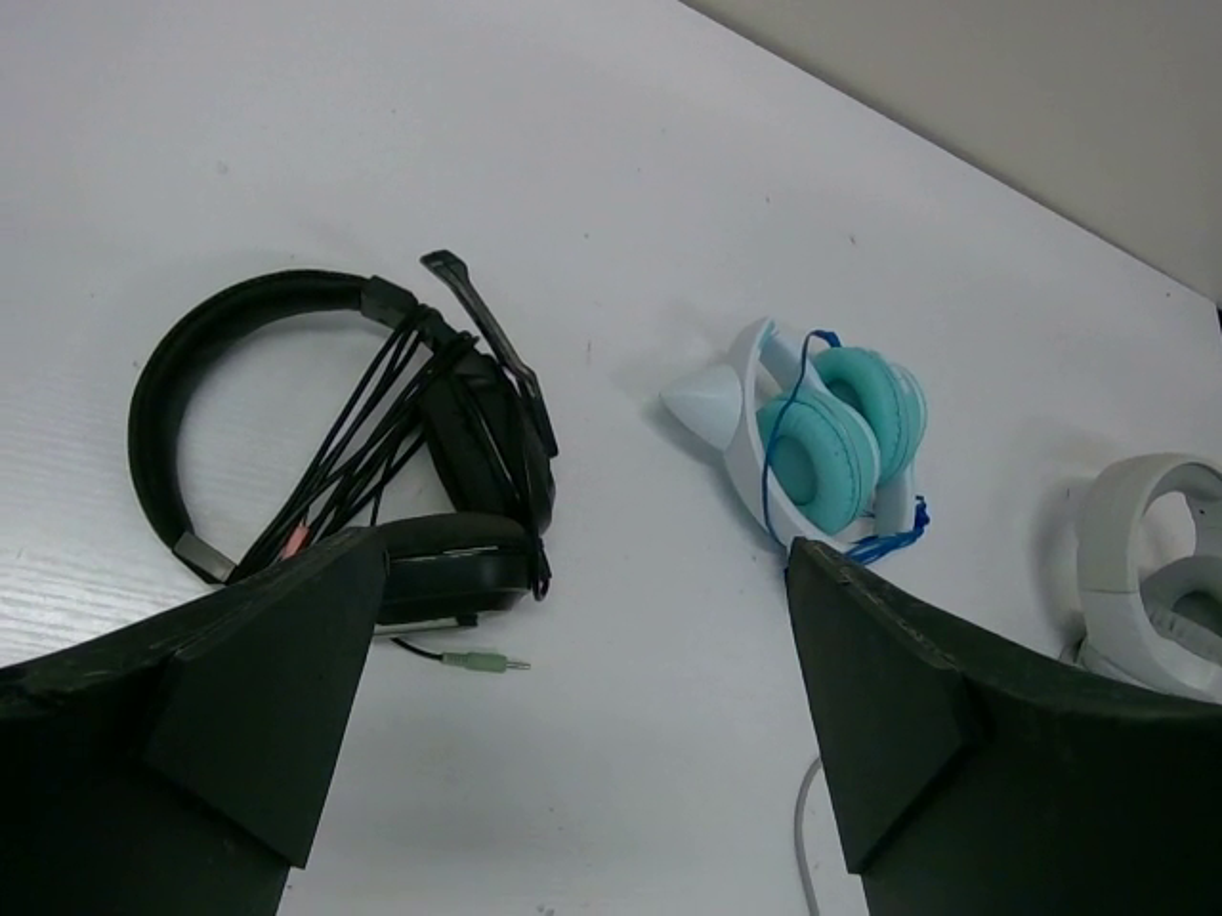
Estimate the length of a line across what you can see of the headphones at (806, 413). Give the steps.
Real size ~ 16.4 cm
Opposite edges: (743, 333), (909, 542)
Size in pixels = sqrt((909 - 743)**2 + (542 - 333)**2) = 267 px
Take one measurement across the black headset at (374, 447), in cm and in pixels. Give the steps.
Real size ~ 17.8 cm
Opposite edges: (133, 478), (550, 425)
Size in pixels = sqrt((550 - 133)**2 + (478 - 425)**2) = 420 px
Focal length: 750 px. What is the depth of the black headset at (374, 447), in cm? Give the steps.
Distance = focal length * real size / size in pixels = 750 * 17.8 / 420 = 31.8 cm
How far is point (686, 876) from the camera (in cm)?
39.1
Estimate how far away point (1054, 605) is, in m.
0.574
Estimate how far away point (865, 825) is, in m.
0.102
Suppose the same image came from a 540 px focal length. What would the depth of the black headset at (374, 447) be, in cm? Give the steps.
Distance = focal length * real size / size in pixels = 540 * 17.8 / 420 = 22.9 cm
